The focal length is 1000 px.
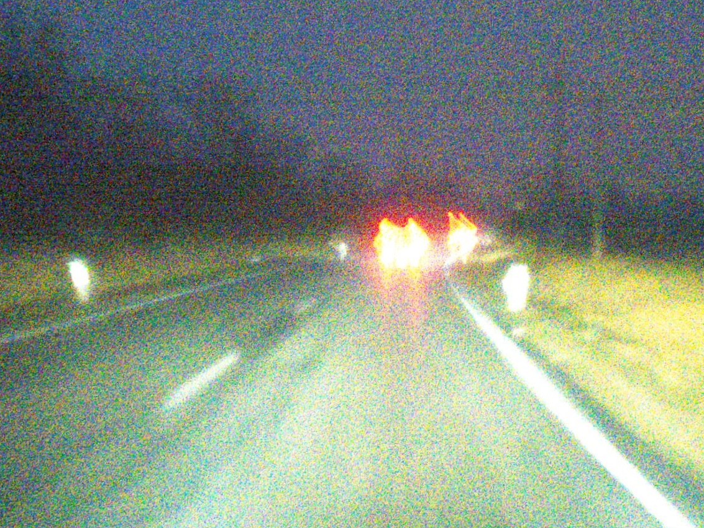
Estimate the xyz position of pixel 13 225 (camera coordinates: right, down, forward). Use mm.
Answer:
(-9526, -1037, 28876)

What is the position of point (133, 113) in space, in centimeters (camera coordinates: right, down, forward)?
(-1028, -677, 4781)

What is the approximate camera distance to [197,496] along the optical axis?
20.3ft

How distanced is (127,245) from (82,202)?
4112 millimetres

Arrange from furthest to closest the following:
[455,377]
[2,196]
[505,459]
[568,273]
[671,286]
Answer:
1. [568,273]
2. [2,196]
3. [671,286]
4. [455,377]
5. [505,459]

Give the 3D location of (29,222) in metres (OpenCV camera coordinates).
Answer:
(-9.38, -1.16, 29.79)

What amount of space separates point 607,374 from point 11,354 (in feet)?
24.8

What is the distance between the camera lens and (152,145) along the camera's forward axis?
47.3 meters

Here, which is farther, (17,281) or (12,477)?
(17,281)

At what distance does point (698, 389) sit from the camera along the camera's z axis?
10.4m

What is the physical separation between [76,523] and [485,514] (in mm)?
2294

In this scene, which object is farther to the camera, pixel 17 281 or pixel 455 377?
pixel 17 281

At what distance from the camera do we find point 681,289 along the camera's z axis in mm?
19961

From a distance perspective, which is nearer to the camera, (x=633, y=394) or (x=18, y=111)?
(x=633, y=394)

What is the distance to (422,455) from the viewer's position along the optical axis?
7168mm

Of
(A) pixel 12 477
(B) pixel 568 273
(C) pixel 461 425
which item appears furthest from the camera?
(B) pixel 568 273

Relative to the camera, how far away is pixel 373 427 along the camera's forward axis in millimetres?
8173

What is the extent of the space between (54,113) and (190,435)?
29.8 metres

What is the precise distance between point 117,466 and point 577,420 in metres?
3.98

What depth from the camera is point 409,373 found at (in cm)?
1166

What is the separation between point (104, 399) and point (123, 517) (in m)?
4.19

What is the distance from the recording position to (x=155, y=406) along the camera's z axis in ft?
30.3

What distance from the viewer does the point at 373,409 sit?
9.06m
